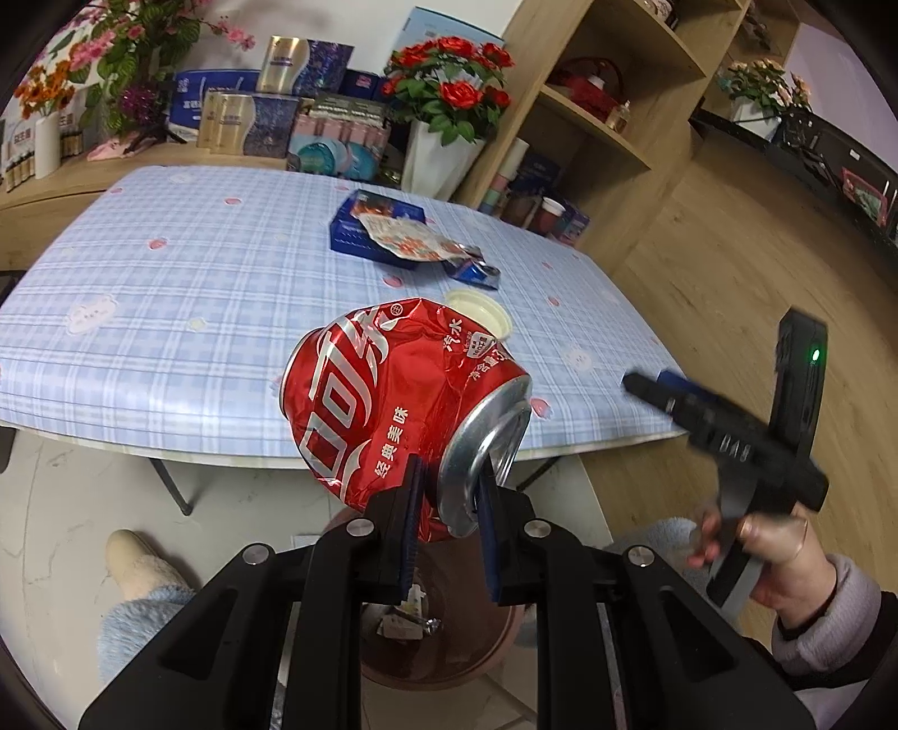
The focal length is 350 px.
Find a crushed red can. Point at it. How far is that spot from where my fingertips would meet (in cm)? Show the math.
Where the fingertips would meet: at (446, 463), depth ~ 13.1 cm
Crushed red can: at (379, 386), depth ~ 12.7 cm
Ahead = object depth - fingertip depth = 12.7 - 13.1 = -0.4 cm
Right of the fingertips ~ -2.5 cm
Down from the fingertips ~ -3.0 cm
Distance = sqrt(ahead**2 + right**2 + down**2) = sqrt((-0.4)**2 + (-2.5)**2 + (-3.0)**2) = 3.9 cm
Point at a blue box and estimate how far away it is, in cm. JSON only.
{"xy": [351, 237], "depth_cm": 40.2}
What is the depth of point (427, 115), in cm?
56.1
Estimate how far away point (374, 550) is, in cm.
7.0
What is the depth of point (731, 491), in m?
0.161
